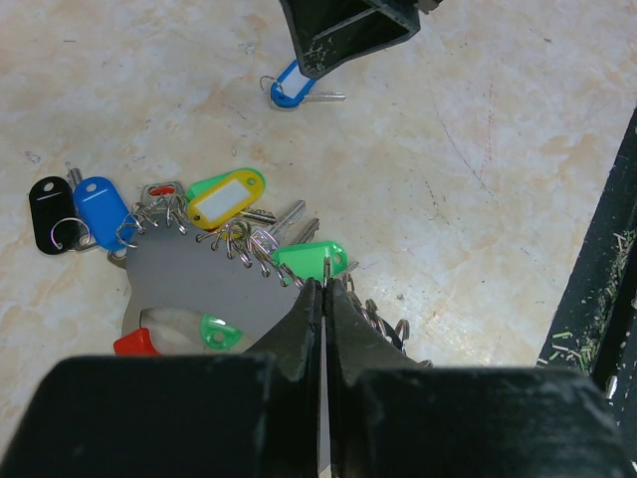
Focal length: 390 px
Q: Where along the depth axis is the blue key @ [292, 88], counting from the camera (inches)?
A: approx. 10.5 inches
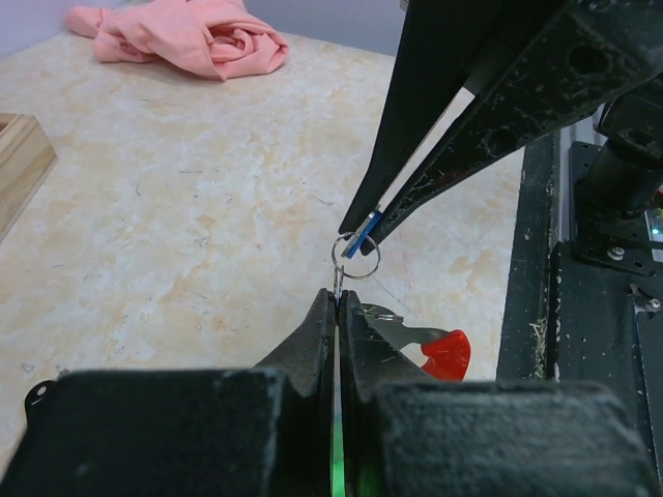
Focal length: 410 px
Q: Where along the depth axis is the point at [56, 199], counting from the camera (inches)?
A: approx. 15.2 inches
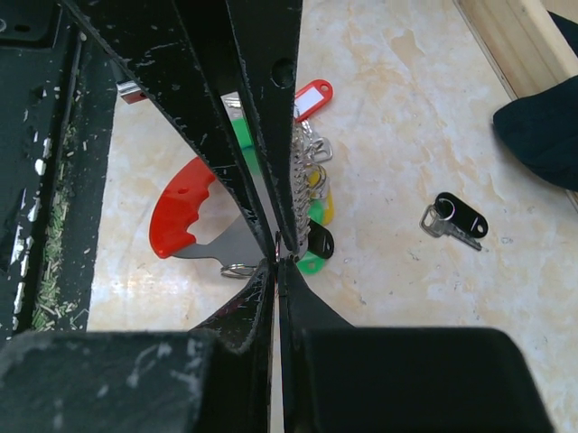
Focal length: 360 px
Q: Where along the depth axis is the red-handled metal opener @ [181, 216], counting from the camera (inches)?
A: approx. 7.3 inches
